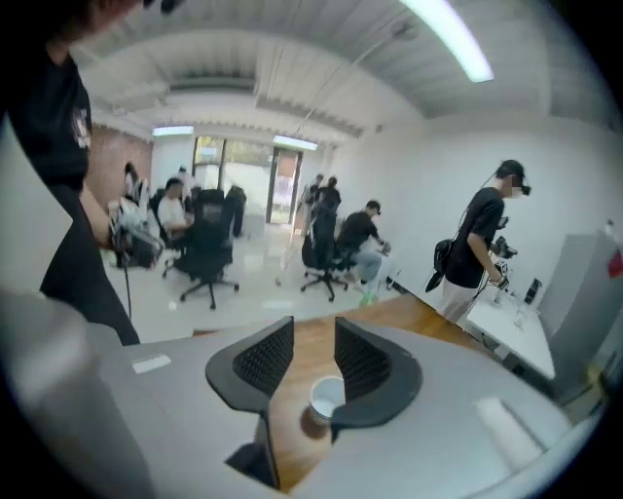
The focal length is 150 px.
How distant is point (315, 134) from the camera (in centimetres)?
353.3

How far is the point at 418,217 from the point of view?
1.836 m

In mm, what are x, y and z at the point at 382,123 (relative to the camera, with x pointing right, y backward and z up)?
(1406, -2311, 2510)

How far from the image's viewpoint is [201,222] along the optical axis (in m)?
1.356

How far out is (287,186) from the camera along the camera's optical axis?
474.4cm

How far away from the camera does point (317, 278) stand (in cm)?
204.8

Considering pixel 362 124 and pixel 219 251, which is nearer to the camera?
pixel 219 251

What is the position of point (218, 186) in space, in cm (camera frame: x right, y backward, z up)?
(-300.3, -399.1, 188.5)

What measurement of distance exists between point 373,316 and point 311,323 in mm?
253

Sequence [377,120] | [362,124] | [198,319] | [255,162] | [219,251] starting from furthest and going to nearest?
[255,162] → [362,124] → [377,120] → [219,251] → [198,319]

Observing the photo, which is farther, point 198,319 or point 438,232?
point 438,232

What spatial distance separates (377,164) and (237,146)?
411.5 cm

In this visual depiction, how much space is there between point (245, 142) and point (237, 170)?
0.914 m

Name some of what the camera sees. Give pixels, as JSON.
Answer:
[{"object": "white cup", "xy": [326, 398]}]

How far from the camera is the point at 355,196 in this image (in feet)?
10.382

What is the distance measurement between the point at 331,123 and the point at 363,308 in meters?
3.696

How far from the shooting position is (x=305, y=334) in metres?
0.419

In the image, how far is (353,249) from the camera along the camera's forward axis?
1780 mm
